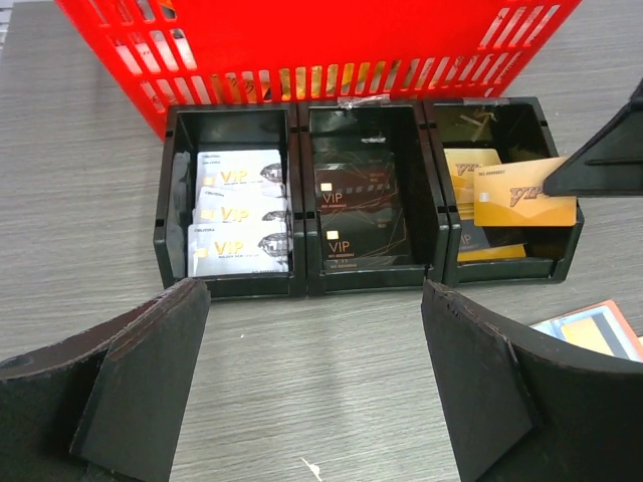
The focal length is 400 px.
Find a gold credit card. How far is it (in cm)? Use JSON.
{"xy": [509, 198], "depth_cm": 33.6}
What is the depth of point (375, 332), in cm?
36.5
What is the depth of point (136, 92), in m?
0.344
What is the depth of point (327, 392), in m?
0.342
